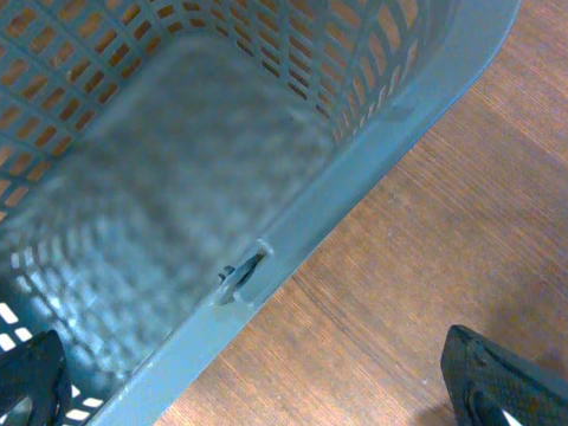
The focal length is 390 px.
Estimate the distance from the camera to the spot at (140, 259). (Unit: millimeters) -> 387 millimeters.
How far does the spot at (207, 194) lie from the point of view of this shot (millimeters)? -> 391 millimeters.
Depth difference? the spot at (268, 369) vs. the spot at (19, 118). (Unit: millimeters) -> 76 millimeters.
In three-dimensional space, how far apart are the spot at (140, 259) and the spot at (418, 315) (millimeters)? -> 286 millimeters.
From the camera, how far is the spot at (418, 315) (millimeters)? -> 388 millimeters.
